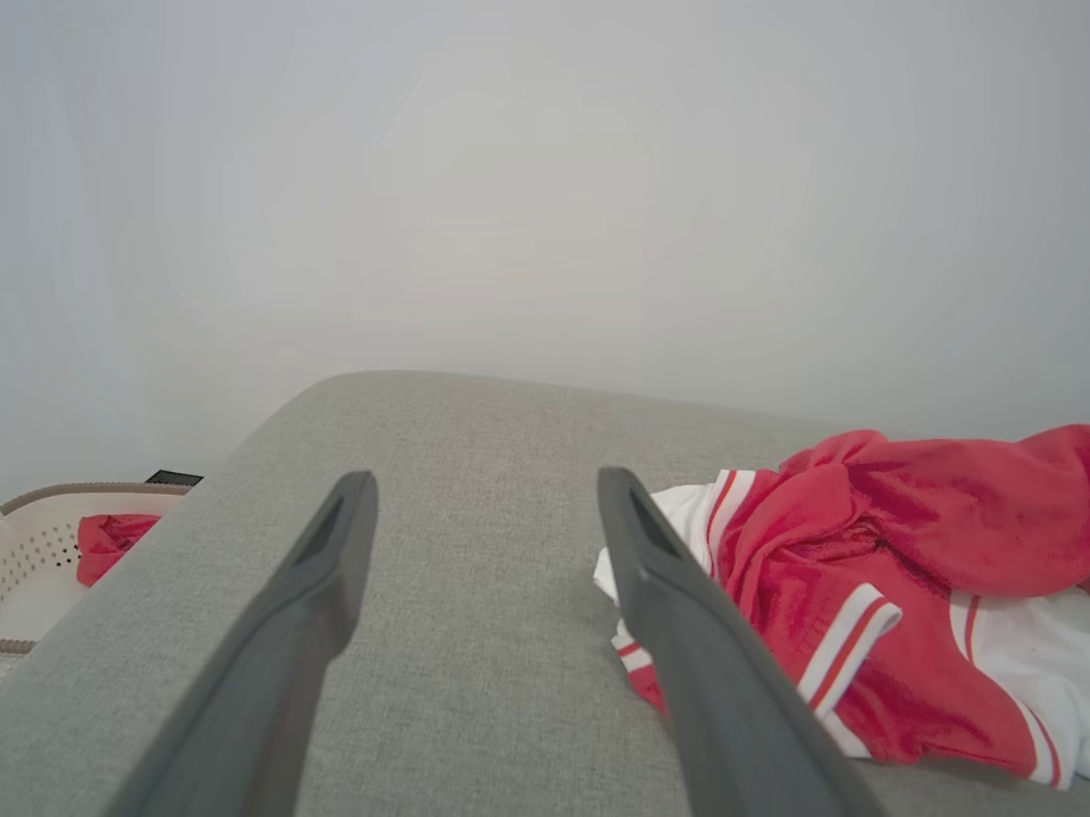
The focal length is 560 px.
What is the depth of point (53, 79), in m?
0.63
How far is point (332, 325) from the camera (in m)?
0.74
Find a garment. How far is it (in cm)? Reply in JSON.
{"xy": [906, 566], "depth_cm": 26.9}
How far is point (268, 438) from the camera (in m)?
0.44
